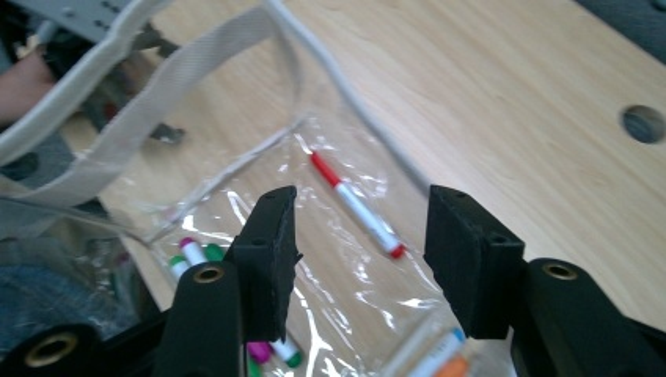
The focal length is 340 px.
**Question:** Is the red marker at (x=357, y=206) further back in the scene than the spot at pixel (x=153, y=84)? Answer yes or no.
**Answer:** yes

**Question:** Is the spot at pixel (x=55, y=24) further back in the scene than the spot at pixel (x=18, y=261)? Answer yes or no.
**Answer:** no

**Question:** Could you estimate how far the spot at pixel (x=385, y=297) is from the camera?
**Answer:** 313 mm

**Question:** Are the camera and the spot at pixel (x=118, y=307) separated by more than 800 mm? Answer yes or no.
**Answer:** no

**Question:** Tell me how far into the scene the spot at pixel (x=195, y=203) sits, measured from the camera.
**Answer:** 345 mm

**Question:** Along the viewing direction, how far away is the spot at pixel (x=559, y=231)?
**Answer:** 333 mm

